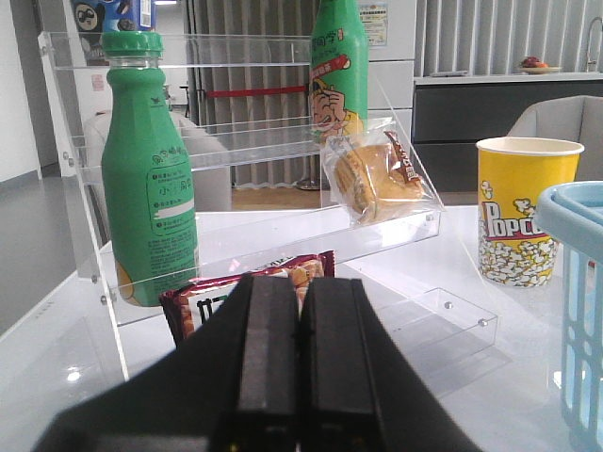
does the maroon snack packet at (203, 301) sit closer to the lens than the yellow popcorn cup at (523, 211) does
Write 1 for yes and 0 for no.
1
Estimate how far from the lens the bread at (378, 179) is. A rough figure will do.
46 cm
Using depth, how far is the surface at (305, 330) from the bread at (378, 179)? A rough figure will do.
37 cm
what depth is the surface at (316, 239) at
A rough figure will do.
42 cm
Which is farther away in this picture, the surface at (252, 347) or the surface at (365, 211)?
the surface at (365, 211)
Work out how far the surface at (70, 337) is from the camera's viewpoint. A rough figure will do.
51 cm
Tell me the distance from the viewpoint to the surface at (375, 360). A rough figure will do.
8 cm
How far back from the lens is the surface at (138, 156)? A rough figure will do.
33 cm
